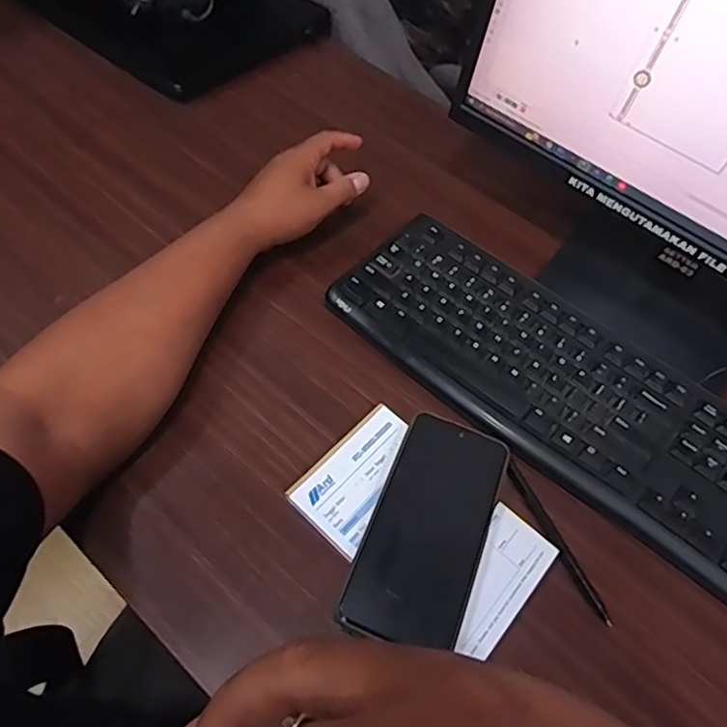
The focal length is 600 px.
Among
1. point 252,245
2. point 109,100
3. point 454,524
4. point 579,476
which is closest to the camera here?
point 454,524

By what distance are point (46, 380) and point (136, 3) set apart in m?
0.514

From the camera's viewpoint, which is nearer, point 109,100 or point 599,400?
point 599,400

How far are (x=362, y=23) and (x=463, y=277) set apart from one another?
425 mm

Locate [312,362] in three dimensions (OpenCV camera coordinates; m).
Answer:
(-0.042, -0.001, 0.490)

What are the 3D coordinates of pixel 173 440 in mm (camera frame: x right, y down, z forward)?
(-141, 57, 439)

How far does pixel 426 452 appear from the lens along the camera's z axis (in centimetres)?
43.4

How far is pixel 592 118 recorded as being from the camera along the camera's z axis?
1.627ft

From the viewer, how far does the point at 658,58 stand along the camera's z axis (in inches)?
17.31

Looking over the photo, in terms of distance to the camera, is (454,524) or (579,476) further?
(579,476)

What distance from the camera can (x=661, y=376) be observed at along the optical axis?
50.0 centimetres

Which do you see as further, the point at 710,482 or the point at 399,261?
the point at 399,261

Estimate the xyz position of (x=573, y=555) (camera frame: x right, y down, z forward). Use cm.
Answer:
(14.7, 13.5, 42.0)

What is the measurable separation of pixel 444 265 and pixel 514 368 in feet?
0.392

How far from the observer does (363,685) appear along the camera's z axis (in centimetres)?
12.6

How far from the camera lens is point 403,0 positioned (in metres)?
0.696

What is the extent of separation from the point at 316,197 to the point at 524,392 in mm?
244

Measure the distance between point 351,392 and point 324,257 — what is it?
0.154m

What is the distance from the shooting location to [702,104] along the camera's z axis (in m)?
0.439

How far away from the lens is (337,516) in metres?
0.417

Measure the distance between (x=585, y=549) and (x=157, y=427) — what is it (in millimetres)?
324

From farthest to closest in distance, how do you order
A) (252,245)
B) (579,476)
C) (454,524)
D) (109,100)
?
(109,100)
(252,245)
(579,476)
(454,524)

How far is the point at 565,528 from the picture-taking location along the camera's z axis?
43.5 cm
